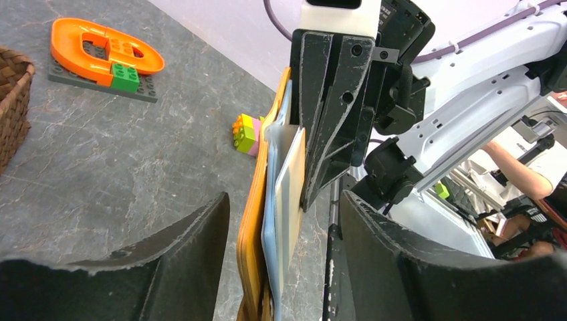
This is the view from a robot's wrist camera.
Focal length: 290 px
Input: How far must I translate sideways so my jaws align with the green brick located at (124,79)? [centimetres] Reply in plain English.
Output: 21.6 cm left to line up with the green brick located at (124,79).
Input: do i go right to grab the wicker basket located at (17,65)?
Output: no
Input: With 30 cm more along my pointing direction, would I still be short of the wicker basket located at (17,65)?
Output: no
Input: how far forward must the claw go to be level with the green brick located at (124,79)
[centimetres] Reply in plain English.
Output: 25.0 cm along the approach axis.
